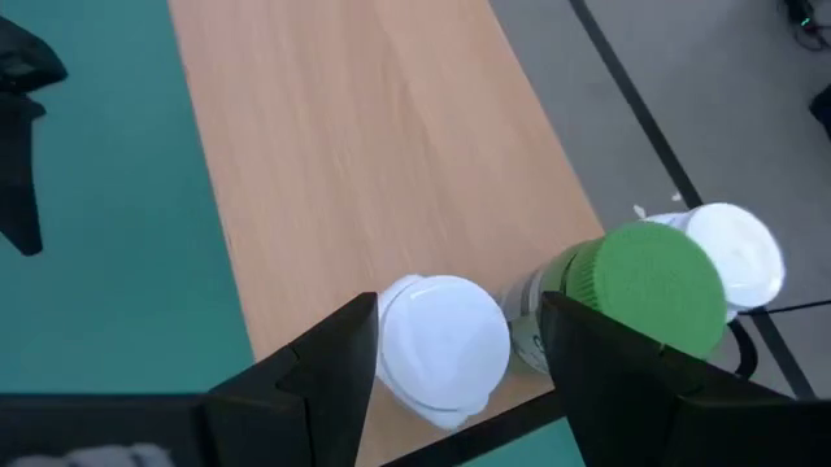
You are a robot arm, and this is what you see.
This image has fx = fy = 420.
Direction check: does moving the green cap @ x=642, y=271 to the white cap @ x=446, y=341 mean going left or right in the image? left
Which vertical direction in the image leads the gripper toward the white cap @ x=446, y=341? down
